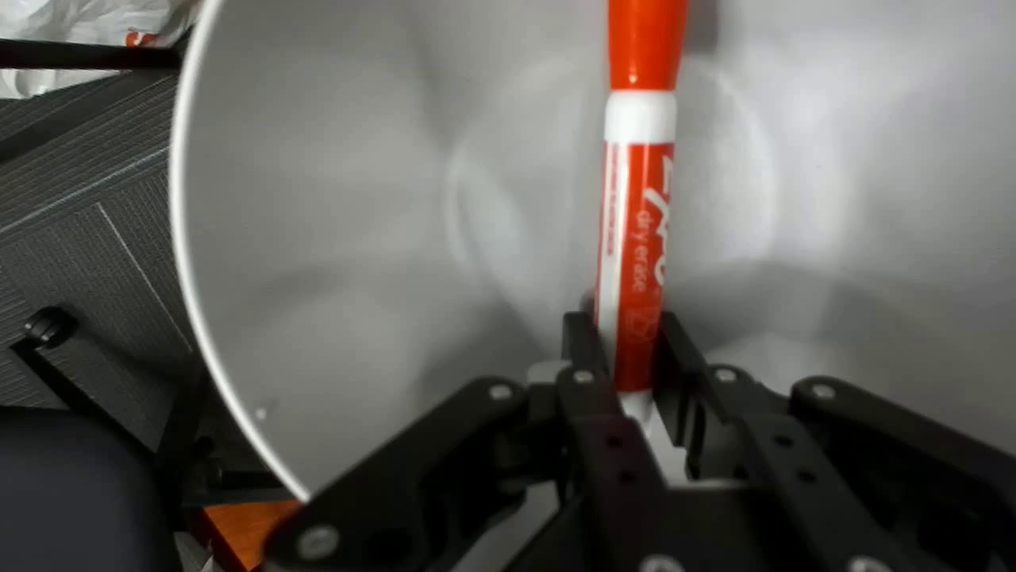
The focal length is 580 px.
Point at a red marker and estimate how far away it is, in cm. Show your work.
Pixel: (640, 198)
Edges: (601, 214), (668, 217)
Size in pixels = √((668 - 601)² + (217 - 214)²) = 67 px
True size ≈ 1.6 cm
Distance from the camera = focal length · true size / size in pixels = 580 · 1.6 / 67 = 13.9 cm
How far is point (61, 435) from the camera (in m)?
0.626
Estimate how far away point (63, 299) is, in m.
1.014
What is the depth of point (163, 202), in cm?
93.3
